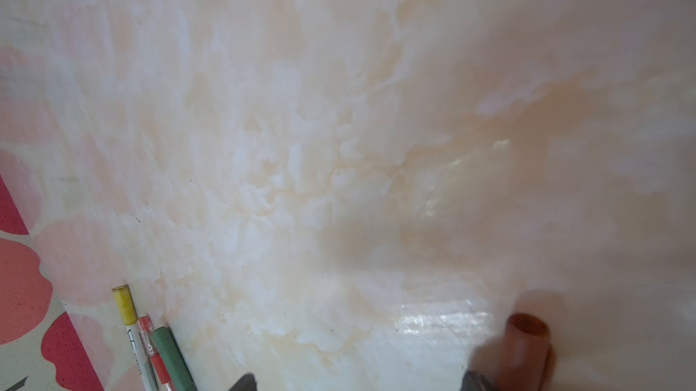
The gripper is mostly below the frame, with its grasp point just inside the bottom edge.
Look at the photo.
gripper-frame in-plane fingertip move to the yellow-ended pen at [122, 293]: left by 0.236 m; down by 0.093 m
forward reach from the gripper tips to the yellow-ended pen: 0.163 m
